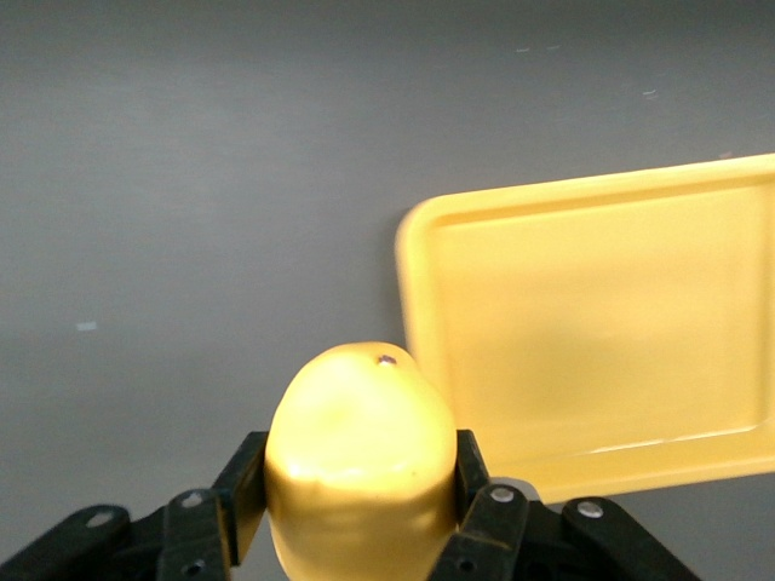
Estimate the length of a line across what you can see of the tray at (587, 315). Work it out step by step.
True size ≈ 25.9 cm
Edges: (581, 178), (621, 491)
Apparent size = √((621 - 581)² + (491 - 178)²) = 316 px
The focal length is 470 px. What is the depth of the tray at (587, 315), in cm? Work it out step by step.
Depth = focal length × true size / apparent size = 470 × 25.9 / 316 = 38.5 cm
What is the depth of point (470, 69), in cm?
35.2
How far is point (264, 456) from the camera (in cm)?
14.7
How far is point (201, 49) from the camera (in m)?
0.344
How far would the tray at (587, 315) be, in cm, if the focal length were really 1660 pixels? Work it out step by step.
Depth = focal length × true size / apparent size = 1660 × 25.9 / 316 = 136.1 cm
